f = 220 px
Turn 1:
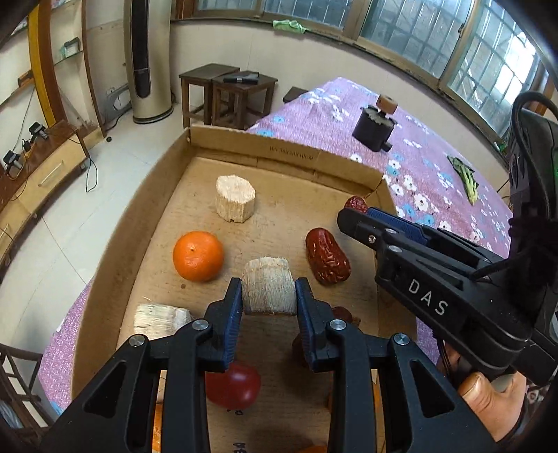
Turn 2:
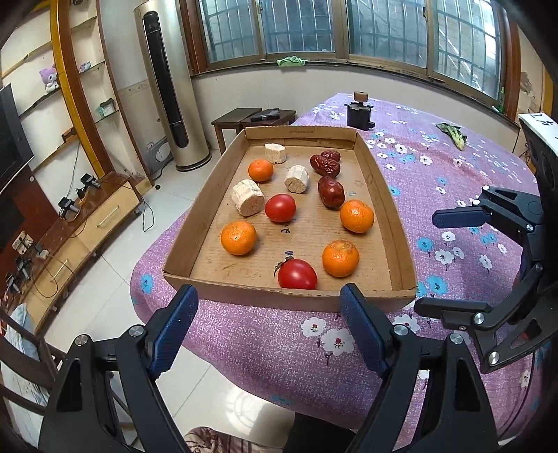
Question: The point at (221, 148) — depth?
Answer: Roughly 162.8 centimeters

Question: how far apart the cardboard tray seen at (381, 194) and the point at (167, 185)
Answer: Roughly 191.7 centimeters

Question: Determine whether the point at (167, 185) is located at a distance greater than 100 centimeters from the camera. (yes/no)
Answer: Yes

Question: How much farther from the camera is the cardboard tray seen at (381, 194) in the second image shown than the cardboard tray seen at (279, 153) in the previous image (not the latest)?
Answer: 2.9 centimeters

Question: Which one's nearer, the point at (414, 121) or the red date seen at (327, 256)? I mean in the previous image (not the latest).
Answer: The red date seen at (327, 256)

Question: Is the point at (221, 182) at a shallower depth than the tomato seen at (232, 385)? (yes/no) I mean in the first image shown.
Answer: No

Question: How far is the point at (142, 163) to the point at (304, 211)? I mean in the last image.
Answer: Roughly 192.8 centimeters

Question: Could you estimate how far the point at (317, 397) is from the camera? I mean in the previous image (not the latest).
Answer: Roughly 11.0 centimeters

